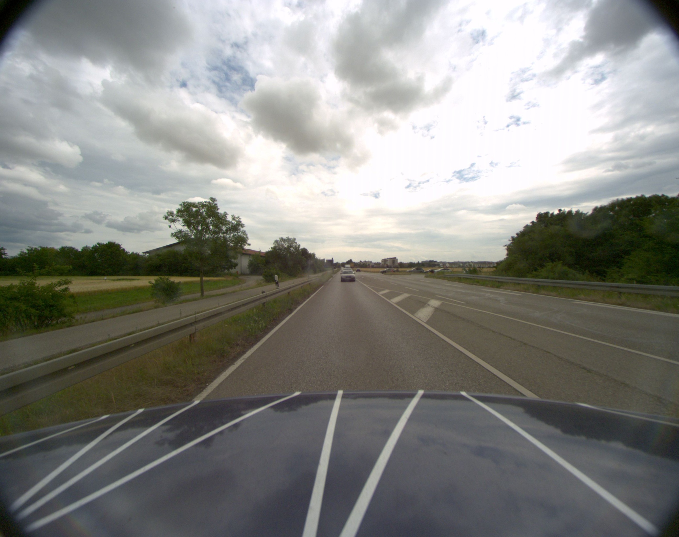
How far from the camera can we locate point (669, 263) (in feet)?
38.7

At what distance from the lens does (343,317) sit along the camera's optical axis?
320 inches

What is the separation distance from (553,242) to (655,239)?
7671mm

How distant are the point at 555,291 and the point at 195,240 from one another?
19.4 metres

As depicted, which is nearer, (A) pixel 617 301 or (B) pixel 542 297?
(A) pixel 617 301

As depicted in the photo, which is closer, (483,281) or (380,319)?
(380,319)

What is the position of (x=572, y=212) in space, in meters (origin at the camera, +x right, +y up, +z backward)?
(31.17, 7.84, -32.03)

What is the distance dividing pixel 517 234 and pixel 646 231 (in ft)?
66.4

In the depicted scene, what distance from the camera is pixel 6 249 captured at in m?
54.5

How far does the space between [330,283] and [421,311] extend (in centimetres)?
1860

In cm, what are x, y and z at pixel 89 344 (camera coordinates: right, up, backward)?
(-630, -182, -597)

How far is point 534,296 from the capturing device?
11985 millimetres

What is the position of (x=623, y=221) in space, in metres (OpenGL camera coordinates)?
(28.33, 5.01, -23.93)

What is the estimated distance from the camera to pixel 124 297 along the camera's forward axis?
65.8 ft

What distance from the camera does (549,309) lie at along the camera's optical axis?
28.3 feet

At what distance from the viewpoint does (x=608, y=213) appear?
25.9m

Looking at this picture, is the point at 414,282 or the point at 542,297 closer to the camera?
the point at 542,297

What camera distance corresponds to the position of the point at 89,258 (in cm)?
5038

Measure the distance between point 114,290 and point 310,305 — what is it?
2291 cm

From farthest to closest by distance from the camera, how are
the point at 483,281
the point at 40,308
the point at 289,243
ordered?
the point at 289,243
the point at 483,281
the point at 40,308

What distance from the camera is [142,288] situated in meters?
25.5

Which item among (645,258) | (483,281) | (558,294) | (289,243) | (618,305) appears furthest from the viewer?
(289,243)

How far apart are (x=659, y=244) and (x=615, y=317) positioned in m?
11.3
